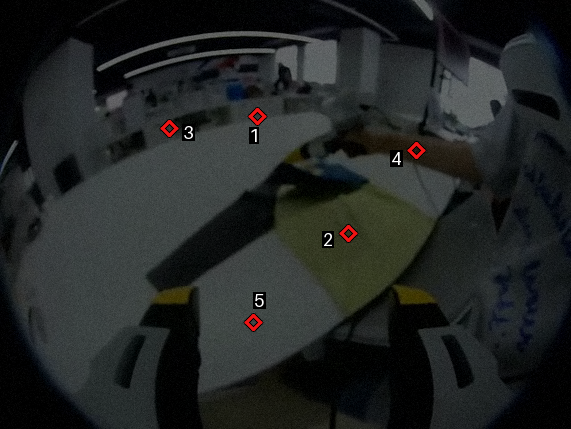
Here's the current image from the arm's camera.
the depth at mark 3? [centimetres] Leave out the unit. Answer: 180.8
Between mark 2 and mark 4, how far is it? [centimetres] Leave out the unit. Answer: 22.2
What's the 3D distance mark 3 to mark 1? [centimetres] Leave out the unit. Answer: 119.7
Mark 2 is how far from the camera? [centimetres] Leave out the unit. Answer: 39.1
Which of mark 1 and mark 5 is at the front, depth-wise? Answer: mark 5
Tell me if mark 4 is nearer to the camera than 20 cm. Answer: no
